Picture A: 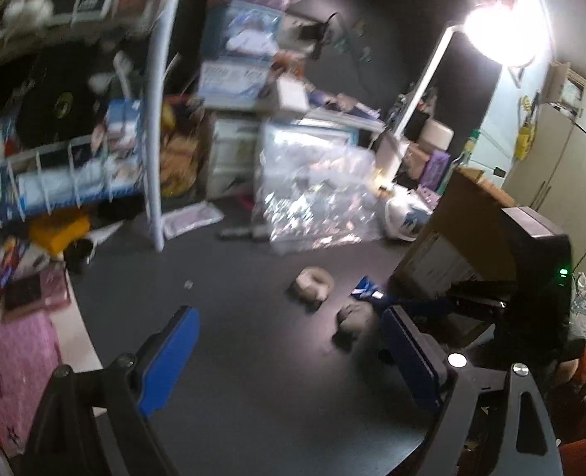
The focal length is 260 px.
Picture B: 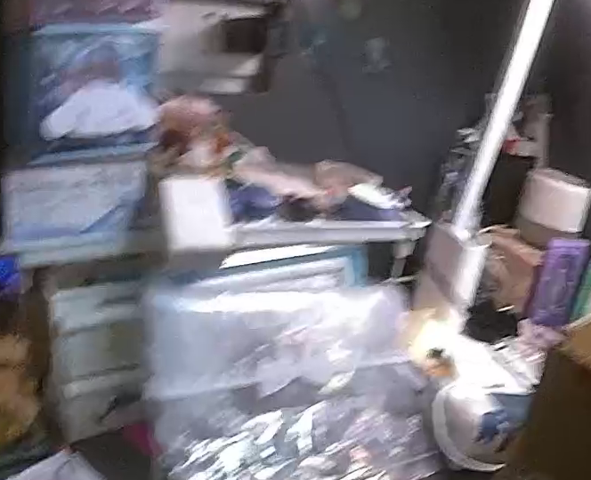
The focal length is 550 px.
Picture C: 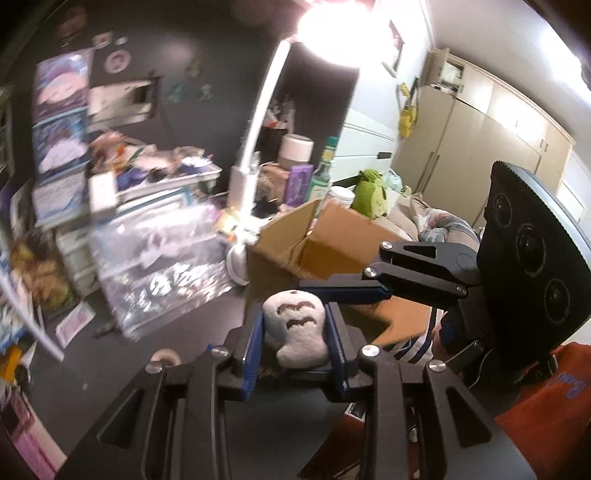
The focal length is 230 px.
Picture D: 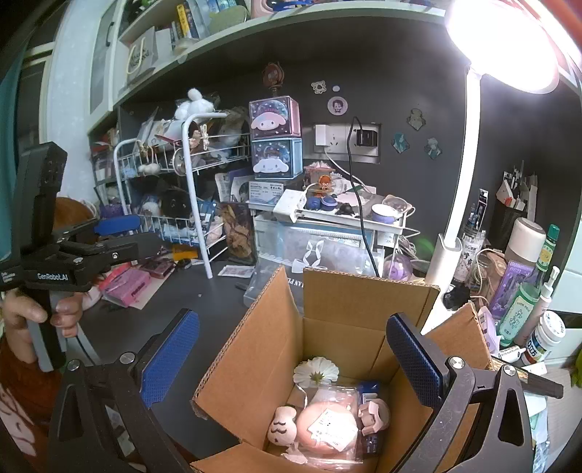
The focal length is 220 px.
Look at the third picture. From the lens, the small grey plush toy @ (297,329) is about 10 cm away.
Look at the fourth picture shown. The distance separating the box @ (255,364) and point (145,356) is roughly 11 cm.
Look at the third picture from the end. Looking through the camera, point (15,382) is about 33 cm away.
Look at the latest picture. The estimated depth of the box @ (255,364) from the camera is 16 cm.
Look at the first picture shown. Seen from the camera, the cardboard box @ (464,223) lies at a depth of 24 cm.
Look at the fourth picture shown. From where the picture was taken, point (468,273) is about 38 cm away.
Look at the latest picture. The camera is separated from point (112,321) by 36 cm.
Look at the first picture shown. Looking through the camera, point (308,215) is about 35 cm away.
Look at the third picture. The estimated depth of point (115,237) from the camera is 25 cm.
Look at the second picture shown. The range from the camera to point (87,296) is 35 cm.
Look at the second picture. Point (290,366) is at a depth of 38 cm.
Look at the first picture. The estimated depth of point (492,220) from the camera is 21 cm.
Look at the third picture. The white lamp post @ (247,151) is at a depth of 46 cm.
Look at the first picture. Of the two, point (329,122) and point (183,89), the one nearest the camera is point (183,89).
